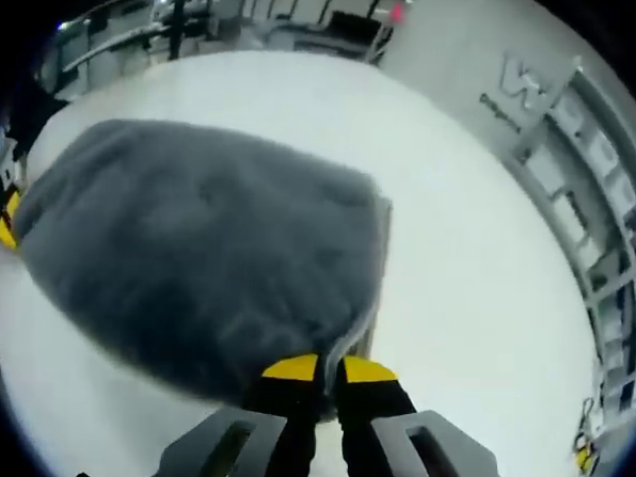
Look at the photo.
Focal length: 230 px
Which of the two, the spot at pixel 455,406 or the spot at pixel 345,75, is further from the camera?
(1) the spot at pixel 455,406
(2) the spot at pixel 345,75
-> (2)
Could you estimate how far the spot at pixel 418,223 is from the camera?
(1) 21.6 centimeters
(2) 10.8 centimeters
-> (1)
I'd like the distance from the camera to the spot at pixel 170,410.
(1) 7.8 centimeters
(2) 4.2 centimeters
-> (1)
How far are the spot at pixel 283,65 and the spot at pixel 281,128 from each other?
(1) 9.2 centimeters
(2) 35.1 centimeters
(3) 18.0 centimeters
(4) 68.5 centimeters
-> (2)
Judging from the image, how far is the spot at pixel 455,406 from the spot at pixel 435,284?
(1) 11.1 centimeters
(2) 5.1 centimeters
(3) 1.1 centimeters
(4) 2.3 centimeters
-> (1)
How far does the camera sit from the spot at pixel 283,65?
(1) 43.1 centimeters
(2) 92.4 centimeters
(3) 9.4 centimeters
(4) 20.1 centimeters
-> (1)
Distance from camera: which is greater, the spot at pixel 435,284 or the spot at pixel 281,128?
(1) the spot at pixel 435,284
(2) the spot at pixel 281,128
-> (2)
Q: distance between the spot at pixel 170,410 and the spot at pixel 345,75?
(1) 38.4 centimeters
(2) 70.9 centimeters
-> (2)
